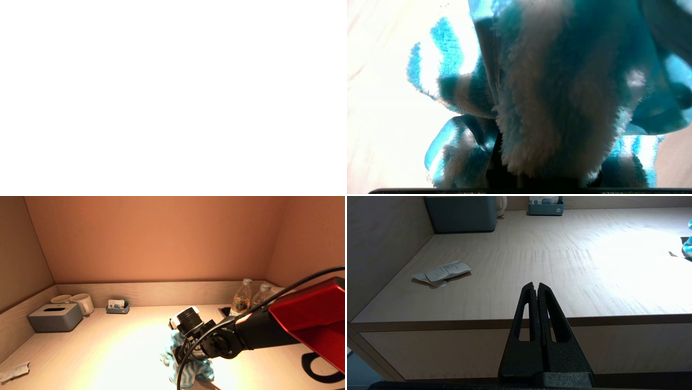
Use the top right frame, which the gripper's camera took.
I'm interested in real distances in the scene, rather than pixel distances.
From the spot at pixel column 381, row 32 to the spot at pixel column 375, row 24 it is 0.8 cm.
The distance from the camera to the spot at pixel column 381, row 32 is 13.6 cm.
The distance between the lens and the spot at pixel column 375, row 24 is 13.6 cm.
